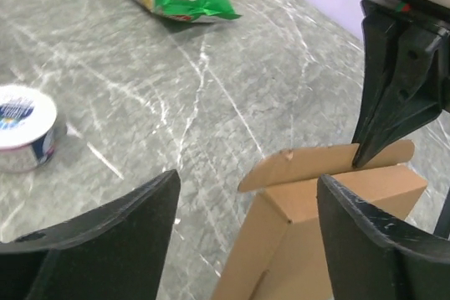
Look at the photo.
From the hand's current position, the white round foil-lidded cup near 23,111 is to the left.
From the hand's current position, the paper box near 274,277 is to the right.
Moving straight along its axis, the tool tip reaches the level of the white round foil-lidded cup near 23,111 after 12.8cm.
